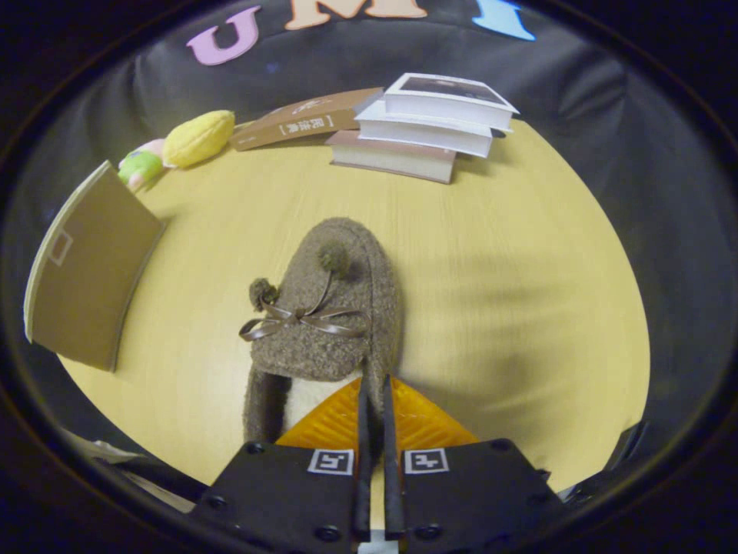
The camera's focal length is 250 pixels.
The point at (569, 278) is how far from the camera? 203 millimeters.
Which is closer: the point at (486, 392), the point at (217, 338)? The point at (486, 392).
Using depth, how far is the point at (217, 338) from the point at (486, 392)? 250 millimeters.
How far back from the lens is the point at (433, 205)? 262 millimeters.
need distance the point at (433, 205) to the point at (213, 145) 452 millimeters.
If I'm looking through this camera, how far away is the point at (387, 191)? 279 millimeters.
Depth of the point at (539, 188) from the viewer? 263 millimeters.
